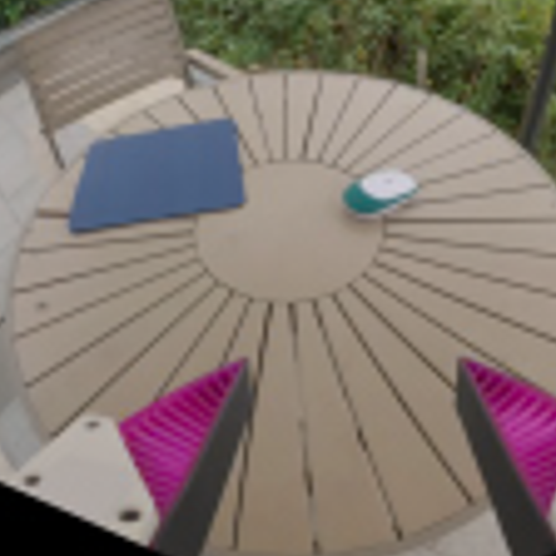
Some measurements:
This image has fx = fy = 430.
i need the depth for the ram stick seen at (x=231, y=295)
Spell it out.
Not in this picture.

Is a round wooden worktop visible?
Yes.

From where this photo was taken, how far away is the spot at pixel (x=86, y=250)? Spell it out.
Fifty-three centimetres.

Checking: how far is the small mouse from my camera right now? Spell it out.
Fifty-two centimetres.

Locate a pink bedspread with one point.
Can't see any pink bedspread.

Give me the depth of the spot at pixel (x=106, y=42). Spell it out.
Ninety-eight centimetres.

